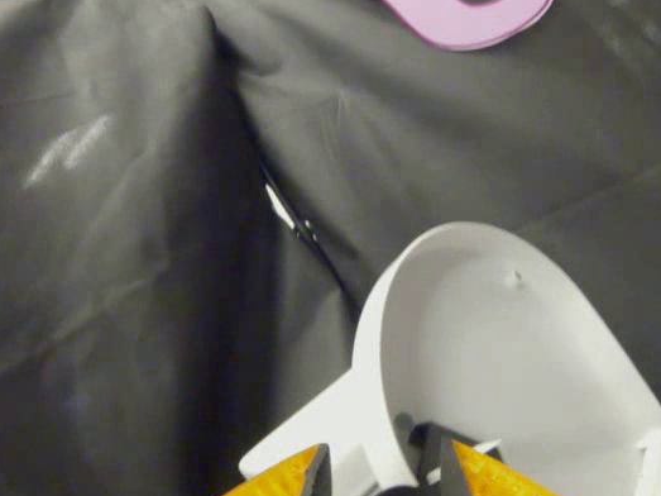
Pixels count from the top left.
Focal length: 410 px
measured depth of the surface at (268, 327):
612 mm.
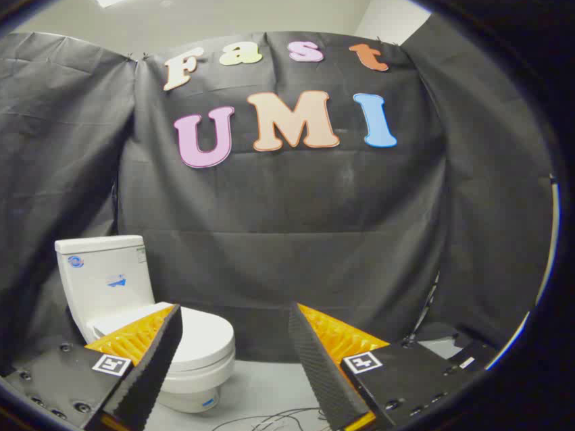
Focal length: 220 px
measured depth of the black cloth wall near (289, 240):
850 mm.
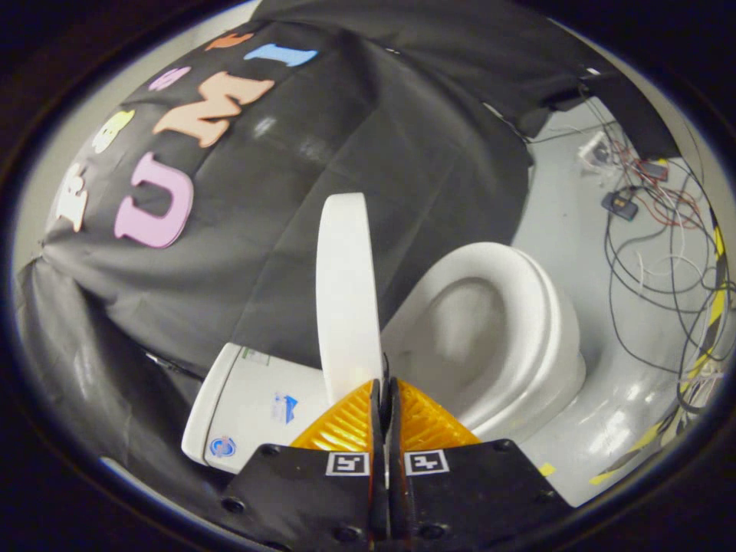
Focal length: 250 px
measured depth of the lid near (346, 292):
142 mm.
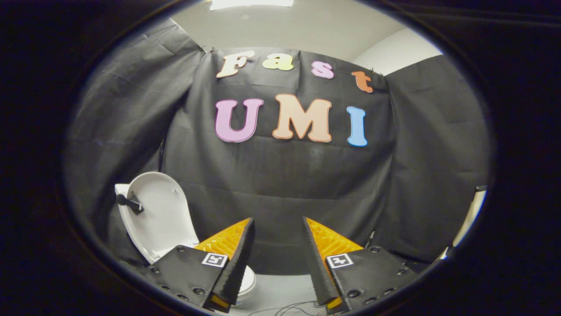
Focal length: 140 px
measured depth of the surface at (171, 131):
701 mm.
